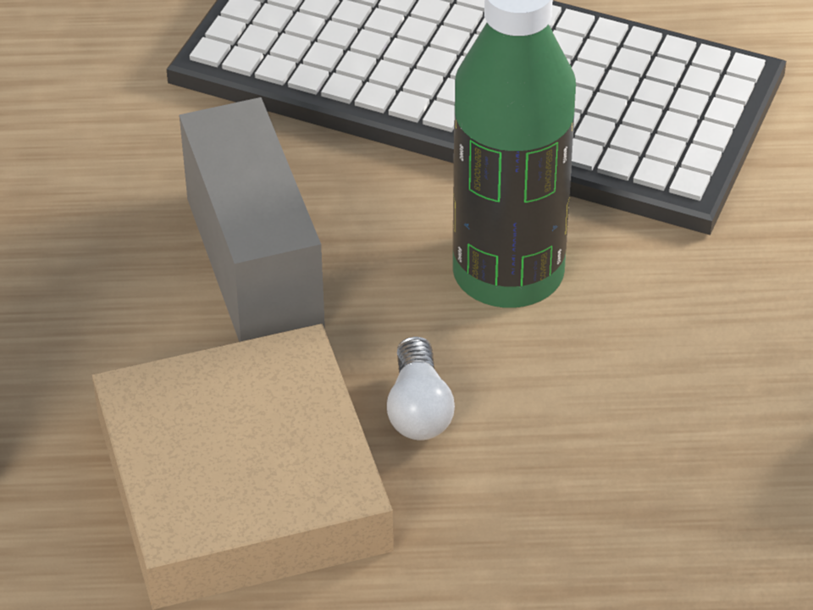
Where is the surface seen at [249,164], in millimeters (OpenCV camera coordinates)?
(-75, -67, 1161)

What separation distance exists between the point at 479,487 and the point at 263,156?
19.7cm

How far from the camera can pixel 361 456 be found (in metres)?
1.071

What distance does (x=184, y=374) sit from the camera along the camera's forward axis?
110.5 cm

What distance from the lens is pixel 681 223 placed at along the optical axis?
1.207 m

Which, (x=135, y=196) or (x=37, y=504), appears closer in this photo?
(x=37, y=504)

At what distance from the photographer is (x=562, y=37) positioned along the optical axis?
1.286 metres

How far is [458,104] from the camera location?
1103 millimetres

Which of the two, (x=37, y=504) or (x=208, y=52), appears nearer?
(x=37, y=504)

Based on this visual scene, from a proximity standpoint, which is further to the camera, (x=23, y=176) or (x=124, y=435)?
(x=23, y=176)

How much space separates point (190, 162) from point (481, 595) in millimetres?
273

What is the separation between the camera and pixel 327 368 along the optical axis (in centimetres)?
110.7

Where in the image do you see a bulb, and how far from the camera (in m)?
[419,393], 1.097 m

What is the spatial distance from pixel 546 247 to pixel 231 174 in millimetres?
154

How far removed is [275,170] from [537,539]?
0.222 meters

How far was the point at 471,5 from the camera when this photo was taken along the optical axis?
4.283 feet

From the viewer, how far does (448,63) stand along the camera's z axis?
50.09 inches

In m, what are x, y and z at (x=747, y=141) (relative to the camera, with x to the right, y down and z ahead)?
(0.174, -0.083, 1.236)

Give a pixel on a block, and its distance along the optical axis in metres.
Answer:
(252, 219), 1.135 metres
